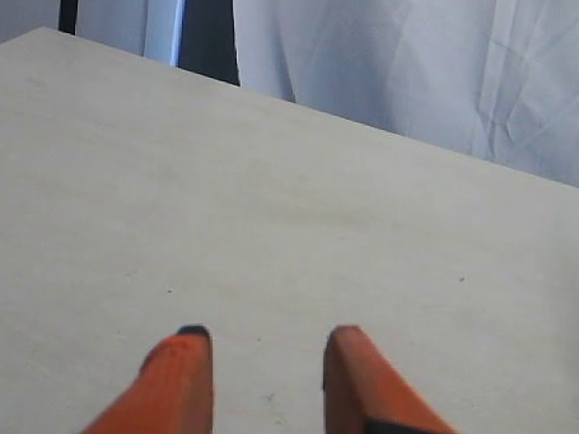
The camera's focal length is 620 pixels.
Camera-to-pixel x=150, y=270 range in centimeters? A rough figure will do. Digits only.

40

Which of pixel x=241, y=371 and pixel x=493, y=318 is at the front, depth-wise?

pixel x=241, y=371

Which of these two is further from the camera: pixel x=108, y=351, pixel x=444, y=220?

pixel x=444, y=220

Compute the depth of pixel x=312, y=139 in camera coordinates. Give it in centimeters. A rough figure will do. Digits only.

59

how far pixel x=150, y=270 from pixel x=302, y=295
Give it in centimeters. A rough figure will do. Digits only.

10

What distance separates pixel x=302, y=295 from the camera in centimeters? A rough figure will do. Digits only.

41

